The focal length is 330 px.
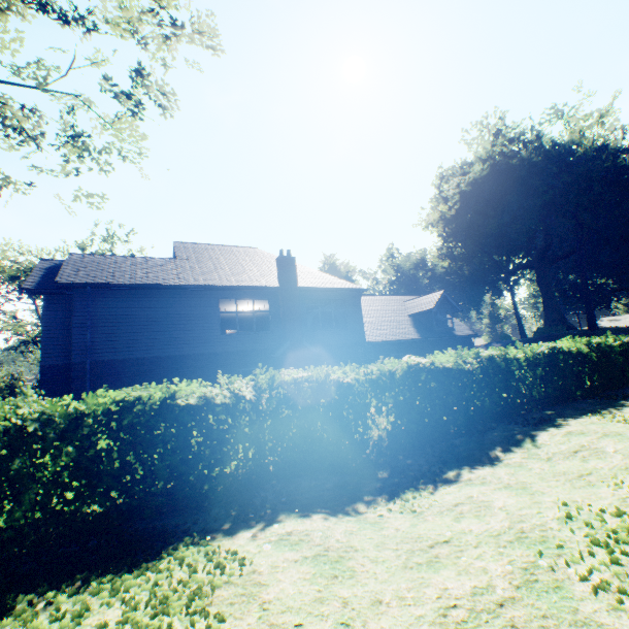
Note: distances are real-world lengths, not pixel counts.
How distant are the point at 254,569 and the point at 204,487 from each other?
300 cm

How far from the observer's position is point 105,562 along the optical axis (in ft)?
15.4

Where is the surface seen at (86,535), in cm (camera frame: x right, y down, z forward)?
(-390, 378, 576)

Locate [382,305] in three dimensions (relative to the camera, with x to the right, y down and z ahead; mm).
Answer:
(5497, -717, 26688)

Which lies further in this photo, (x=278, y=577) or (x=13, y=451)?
(x=13, y=451)

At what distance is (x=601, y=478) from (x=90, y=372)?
1721 centimetres

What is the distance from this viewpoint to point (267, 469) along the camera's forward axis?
24.8 ft

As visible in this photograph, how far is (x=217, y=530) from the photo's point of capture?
539 centimetres

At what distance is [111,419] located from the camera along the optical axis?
20.3 ft

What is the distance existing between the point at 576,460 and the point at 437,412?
3283 mm

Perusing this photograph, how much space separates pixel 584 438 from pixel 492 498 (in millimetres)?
4296

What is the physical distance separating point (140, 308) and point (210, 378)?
470cm

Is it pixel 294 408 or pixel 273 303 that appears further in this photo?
pixel 273 303

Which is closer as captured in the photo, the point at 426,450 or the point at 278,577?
the point at 278,577

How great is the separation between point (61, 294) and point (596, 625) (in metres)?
18.3

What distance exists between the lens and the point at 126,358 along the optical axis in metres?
15.1

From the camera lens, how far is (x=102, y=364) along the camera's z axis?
14674 millimetres

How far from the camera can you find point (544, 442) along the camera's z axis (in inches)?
327

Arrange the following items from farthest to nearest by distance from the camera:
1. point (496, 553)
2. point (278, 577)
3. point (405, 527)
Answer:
point (405, 527), point (496, 553), point (278, 577)

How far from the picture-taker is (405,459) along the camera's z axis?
8672mm

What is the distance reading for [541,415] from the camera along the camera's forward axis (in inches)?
434

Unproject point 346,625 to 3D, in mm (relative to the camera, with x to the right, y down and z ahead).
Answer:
(316, 3004, 3233)

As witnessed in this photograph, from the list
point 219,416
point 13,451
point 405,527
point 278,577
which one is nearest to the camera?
point 278,577
